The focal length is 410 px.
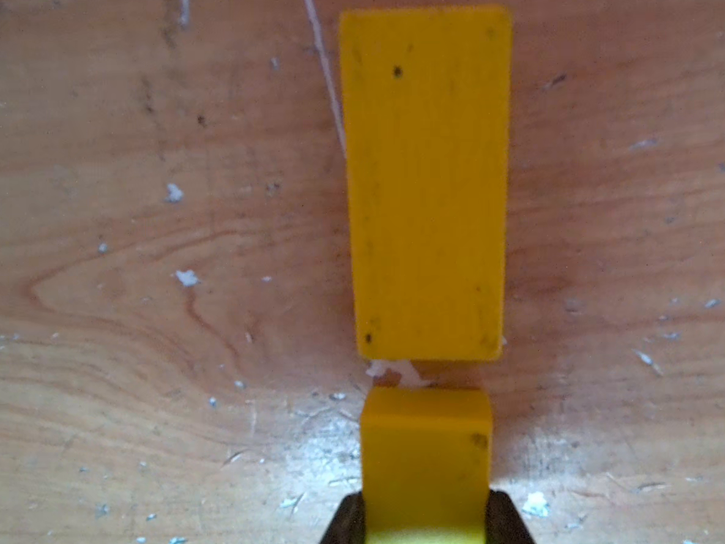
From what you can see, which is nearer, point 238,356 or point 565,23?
point 565,23

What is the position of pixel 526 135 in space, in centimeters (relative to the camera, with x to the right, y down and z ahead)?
(3.4, -2.6, 8.2)

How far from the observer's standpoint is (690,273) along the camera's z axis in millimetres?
79

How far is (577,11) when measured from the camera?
0.245 ft

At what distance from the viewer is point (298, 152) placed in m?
0.093

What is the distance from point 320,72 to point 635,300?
82 mm

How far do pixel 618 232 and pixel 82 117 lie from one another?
12.0 cm

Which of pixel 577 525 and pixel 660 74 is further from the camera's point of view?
pixel 577 525

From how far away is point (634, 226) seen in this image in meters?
0.080

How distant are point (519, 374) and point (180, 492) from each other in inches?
3.83

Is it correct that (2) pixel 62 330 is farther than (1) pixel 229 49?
Yes

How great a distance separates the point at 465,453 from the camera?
3.19 inches

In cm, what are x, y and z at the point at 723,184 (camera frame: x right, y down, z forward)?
(7.4, -1.7, 7.4)

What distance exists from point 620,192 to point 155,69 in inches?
4.00

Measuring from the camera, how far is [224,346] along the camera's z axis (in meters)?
0.108

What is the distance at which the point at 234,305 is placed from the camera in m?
0.105

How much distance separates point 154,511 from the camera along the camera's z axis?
0.125 m

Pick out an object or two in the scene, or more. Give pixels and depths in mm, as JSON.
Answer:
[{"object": "gripped yellow block", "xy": [426, 439], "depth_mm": 83}, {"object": "flat yellow block", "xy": [429, 185], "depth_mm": 75}]
